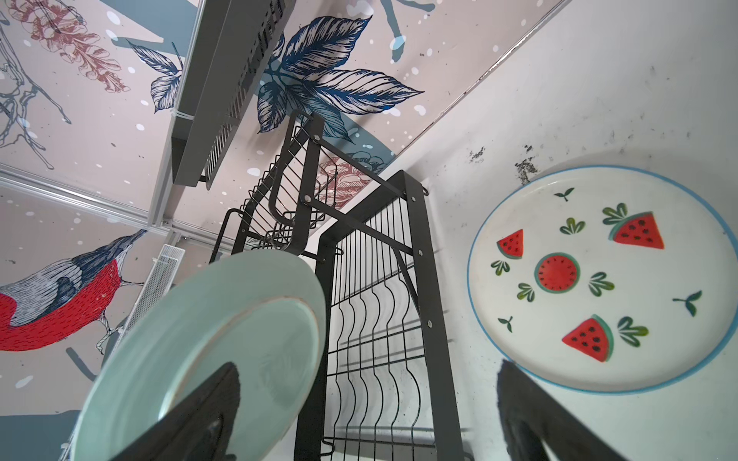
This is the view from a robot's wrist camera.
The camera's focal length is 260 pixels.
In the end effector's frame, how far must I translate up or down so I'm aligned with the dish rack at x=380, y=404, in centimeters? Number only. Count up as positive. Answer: -31.2
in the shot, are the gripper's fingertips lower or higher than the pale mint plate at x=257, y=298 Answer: Lower.
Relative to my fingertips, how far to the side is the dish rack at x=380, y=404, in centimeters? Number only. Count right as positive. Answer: +2.2
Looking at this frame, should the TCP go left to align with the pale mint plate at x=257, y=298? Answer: Yes.
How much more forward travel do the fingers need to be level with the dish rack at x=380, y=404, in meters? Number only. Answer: 0.174
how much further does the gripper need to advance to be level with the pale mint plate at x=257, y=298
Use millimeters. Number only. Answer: 83
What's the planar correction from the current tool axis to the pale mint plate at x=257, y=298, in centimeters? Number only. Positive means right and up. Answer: (-7.7, -3.9)
